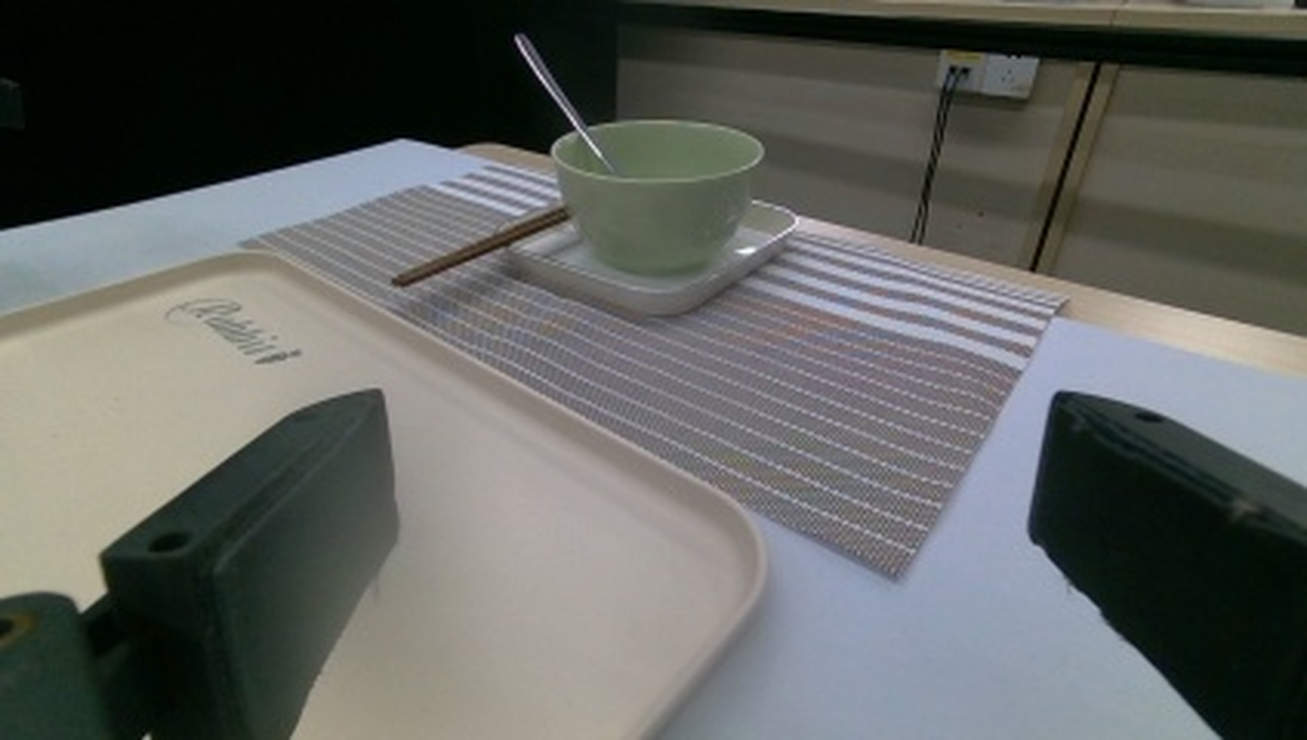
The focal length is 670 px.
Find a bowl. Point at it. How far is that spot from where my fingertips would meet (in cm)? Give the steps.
Where the fingertips would meet: pixel (705, 408), depth ≈ 11.2 cm
Bowl: pixel (661, 211), depth ≈ 34.1 cm
Forward = object depth - fingertip depth = 34.1 - 11.2 = 22.9 cm
Right of the fingertips ≈ -0.5 cm
Down from the fingertips ≈ -8.7 cm
Distance = sqrt(forward^2 + right^2 + down^2) = sqrt(22.9^2 + (-0.5)^2 + (-8.7)^2) = 24.5 cm
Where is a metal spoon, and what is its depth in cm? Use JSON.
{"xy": [568, 109], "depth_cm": 42.0}
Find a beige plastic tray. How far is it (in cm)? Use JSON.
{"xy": [574, 578], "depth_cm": 20.6}
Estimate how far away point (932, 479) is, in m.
0.245
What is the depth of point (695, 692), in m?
0.177
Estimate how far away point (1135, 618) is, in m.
0.069
